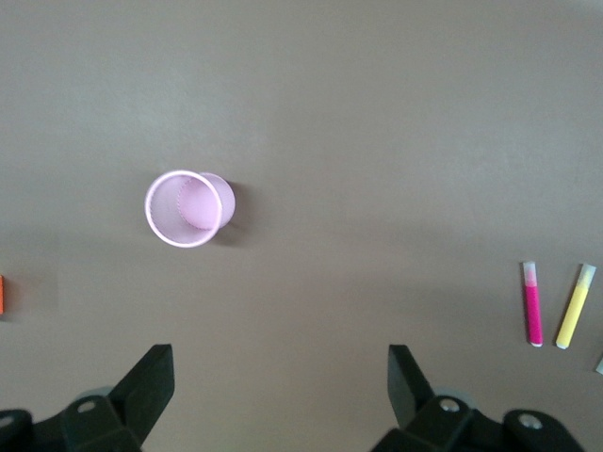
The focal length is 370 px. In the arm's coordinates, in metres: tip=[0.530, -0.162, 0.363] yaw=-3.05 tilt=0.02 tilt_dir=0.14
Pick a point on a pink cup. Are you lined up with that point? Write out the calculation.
Pink cup: at (189, 204)
Spot straight below the gripper: (301, 250)
Offset right in the image ~ -0.156 m
Offset up in the image ~ 0.070 m
Image right, in the arm's axes = (cos(yaw), sin(yaw)) = (cos(-3.05), sin(-3.05)) = (-0.996, -0.091)
Image up, in the arm's axes = (-sin(yaw), cos(yaw)) = (0.091, -0.996)
Move = offset right * image right + offset up * image up = -0.156 * (-0.996, -0.091) + 0.070 * (0.091, -0.996) = (0.162, -0.056) m
Goal = tip + move = (0.530, -0.162) + (0.162, -0.056) = (0.692, -0.218) m
Length of the move = sqrt(0.162**2 + (-0.056)**2) = 0.171 m
Lined up (within 0.02 m)? 0.171 >= 0.02, so no
